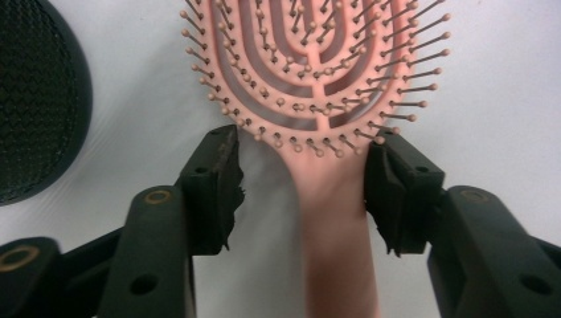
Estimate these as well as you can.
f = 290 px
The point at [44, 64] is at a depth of 8.6 centimeters.
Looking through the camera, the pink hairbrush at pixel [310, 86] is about 8.4 centimeters away.
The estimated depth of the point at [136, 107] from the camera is 10.5 centimeters.
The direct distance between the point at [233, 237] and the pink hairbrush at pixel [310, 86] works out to 6.6 centimeters.
